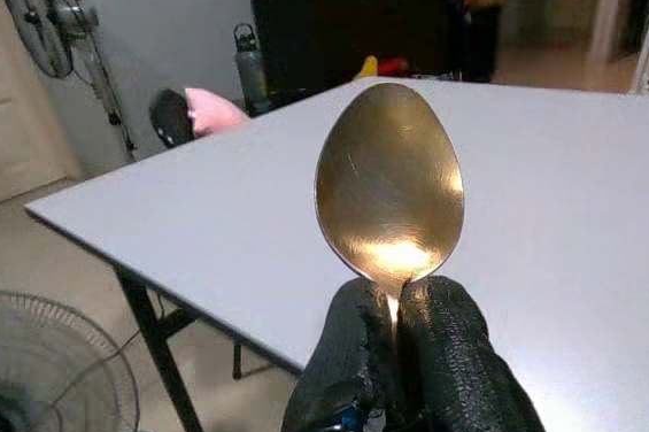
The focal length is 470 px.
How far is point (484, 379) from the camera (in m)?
0.066
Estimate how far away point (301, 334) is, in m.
0.304
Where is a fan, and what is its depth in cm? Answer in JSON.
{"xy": [56, 398], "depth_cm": 76.3}
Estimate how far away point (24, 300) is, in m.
0.757
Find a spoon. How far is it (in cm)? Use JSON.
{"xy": [389, 185], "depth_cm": 12.3}
